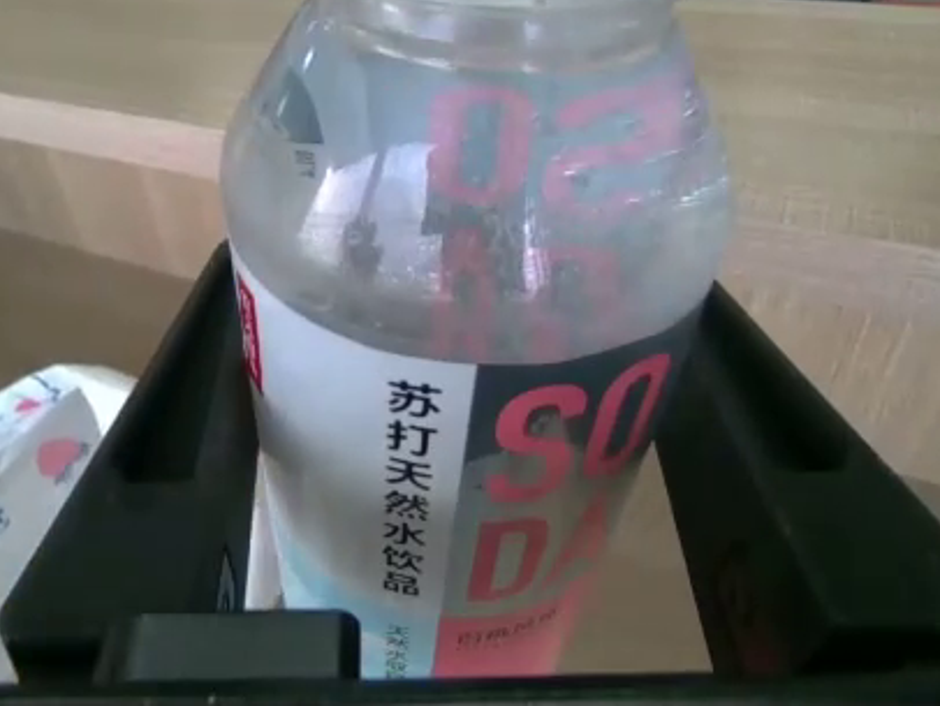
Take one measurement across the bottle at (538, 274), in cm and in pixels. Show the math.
Real span ≈ 5.4 cm
Edge pixels: (236, 262), (712, 281)
Span in the image = √((712 − 236)² + (281 − 262)²) = 476 px
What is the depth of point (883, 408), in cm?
42.3
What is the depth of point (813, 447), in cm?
8.3
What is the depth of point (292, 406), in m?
0.092
